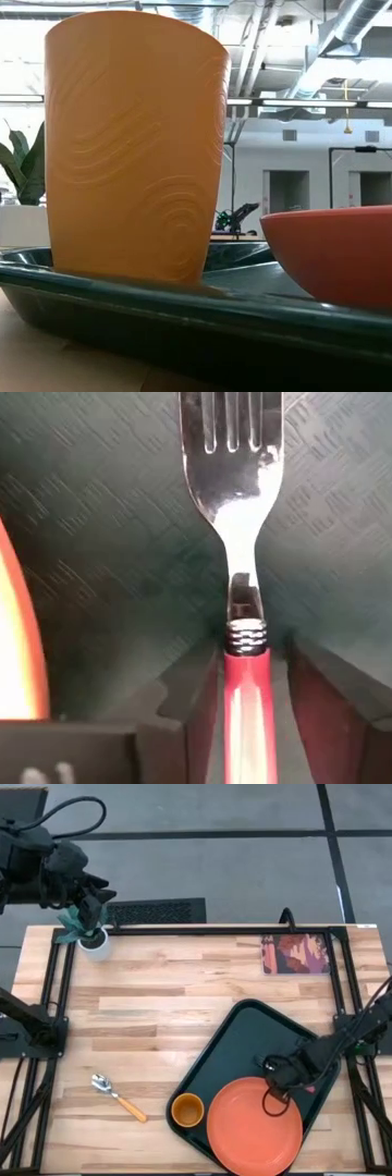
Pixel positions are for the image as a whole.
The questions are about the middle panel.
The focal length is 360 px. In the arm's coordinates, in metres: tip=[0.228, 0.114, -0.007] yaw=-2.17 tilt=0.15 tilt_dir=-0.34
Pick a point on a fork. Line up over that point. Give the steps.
Fork: pixel (235, 490)
Going straight down, the gripper lands at: (254, 651)
Error right in the image ~ -0.007 m
Error up in the image ~ 0.047 m
Image right, in the arm's axes = (cos(yaw), sin(yaw)) = (cos(-2.17), sin(-2.17)) = (-0.564, -0.826)
Image up, in the arm's axes = (-sin(yaw), cos(yaw)) = (0.826, -0.564)
Move = error right * image right + error up * image up = -0.007 * (-0.564, -0.826) + 0.047 * (0.826, -0.564) = (0.043, -0.021) m
New position = tip + move = (0.228, 0.114) + (0.043, -0.021) = (0.271, 0.093) m
Distance to move = sqrt(0.043**2 + (-0.021)**2) = 0.048 m
Lined up before the move (within 0.02 m)? 0.048 >= 0.02, so no
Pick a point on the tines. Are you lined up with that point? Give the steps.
Tines: pixel (232, 424)
Going straight down, the gripper lands at: (254, 651)
Error right in the image ~ -0.008 m
Error up in the image ~ 0.063 m
Image right, in the arm's axes = (cos(yaw), sin(yaw)) = (cos(-2.17), sin(-2.17)) = (-0.564, -0.826)
Image up, in the arm's axes = (-sin(yaw), cos(yaw)) = (0.826, -0.564)
Move = error right * image right + error up * image up = -0.008 * (-0.564, -0.826) + 0.063 * (0.826, -0.564) = (0.057, -0.029) m
New position = tip + move = (0.228, 0.114) + (0.057, -0.029) = (0.285, 0.085) m
Distance to move = sqrt(0.057**2 + (-0.029)**2) = 0.064 m
Lined up (within 0.02 m)? 0.064 >= 0.02, so no
